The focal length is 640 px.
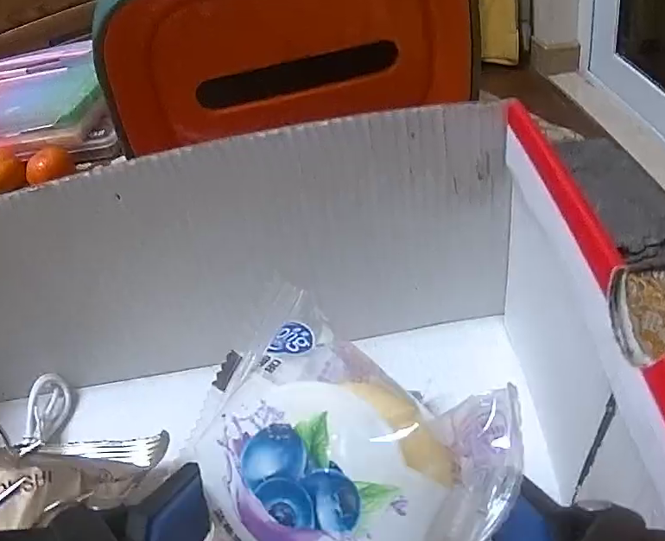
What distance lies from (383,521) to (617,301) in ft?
0.271

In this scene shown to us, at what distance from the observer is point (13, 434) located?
268 mm

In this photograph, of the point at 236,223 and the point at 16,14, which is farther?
the point at 16,14

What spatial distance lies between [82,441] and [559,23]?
145.3 centimetres

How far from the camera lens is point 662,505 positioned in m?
0.126

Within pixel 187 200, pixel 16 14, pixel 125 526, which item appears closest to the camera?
pixel 125 526

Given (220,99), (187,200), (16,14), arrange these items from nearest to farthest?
(187,200) < (220,99) < (16,14)

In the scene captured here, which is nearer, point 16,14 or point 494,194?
point 494,194

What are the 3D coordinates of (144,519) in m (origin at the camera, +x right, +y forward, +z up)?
(-0.032, 0.099, -0.041)

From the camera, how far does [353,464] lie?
0.378 ft

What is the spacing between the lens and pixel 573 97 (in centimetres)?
136.5

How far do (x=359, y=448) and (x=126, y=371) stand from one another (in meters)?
0.189

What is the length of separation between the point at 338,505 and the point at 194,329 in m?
0.165

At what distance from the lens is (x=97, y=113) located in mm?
443

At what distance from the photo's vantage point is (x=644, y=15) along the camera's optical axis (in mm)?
1286

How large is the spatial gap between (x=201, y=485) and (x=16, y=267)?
0.510 feet

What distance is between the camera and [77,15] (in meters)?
1.370

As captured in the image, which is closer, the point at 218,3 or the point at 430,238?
the point at 430,238

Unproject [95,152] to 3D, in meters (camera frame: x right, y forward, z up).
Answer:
(-0.168, 0.433, 0.086)

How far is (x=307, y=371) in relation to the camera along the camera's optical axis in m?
0.128

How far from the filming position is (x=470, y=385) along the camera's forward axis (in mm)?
257

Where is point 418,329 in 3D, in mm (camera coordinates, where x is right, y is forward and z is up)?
(38, 281, -26)

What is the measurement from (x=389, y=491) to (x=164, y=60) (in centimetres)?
23.8
